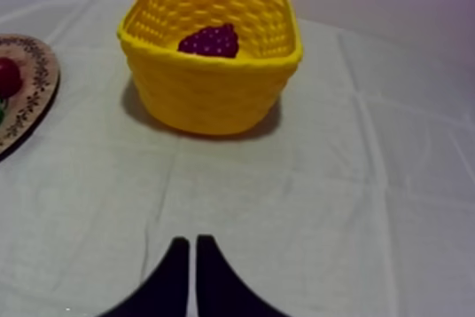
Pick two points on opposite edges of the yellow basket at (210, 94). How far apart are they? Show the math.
Physical size ≈ 15.5 cm
Edges: (130, 67), (296, 67)
Size in the image = 296 − 130 = 166 px
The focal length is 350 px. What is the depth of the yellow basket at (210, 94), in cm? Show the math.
Distance from the camera = focal length × physical size / size in the image = 350 × 15.5 / 166 = 32.7 cm
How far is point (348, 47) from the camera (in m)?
0.54
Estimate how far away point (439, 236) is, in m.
0.31
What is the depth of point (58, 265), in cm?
25.7
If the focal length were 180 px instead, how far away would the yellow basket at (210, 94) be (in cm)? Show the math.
Distance from the camera = focal length × physical size / size in the image = 180 × 15.5 / 166 = 16.8 cm
